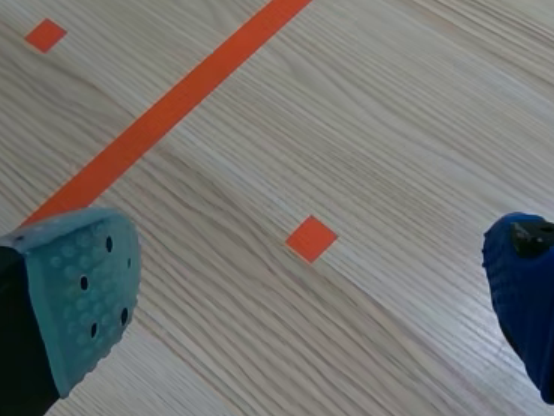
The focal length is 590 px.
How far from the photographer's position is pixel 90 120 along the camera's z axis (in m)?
0.353

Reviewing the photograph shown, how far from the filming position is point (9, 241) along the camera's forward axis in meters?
0.101

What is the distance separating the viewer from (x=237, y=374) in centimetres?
27.8

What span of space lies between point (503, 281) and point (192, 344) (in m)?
0.204

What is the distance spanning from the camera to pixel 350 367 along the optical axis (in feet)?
0.890

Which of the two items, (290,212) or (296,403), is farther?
(290,212)

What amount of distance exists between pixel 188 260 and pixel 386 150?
0.119m

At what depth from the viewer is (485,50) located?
1.099 feet

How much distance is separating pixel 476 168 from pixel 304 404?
150 mm

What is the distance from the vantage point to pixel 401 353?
270 mm

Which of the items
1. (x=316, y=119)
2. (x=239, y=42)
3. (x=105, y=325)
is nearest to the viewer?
(x=105, y=325)

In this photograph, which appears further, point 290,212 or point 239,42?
point 239,42

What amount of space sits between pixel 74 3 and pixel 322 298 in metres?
0.253

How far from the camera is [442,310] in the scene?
27.5cm

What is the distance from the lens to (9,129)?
35.8 centimetres

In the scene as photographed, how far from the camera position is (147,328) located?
295 millimetres

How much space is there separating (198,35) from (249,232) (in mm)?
137

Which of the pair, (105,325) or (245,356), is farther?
(245,356)

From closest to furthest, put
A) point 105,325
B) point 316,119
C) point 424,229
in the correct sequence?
point 105,325, point 424,229, point 316,119

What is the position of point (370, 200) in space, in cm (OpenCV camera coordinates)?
(4.9, -0.4, 30.5)

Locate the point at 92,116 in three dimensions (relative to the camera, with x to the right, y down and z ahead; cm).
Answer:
(-10.4, -5.2, 35.4)

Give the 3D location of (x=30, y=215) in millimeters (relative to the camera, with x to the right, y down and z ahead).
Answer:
(-129, 4, 332)

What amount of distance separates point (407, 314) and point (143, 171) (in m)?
0.162
